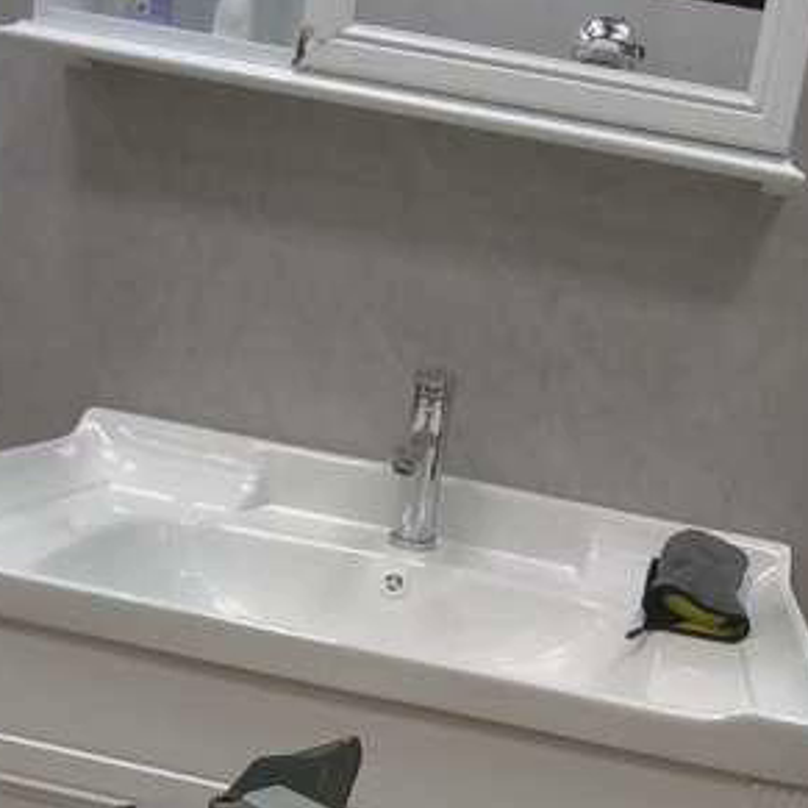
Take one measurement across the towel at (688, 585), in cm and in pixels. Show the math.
Real size ≈ 9.5 cm
Opposite edges: (645, 583), (739, 588)
Apparent size = sqrt((739 - 645)^2 + (588 - 583)^2) = 94 px
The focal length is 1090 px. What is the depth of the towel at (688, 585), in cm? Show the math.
Distance from the camera = focal length * real size / apparent size = 1090 * 9.5 / 94 = 110.2 cm
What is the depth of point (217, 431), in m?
1.220
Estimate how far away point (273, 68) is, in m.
1.040
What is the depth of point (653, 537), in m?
1.183
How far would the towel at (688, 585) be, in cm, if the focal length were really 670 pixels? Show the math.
Distance from the camera = focal length * real size / apparent size = 670 * 9.5 / 94 = 67.7 cm
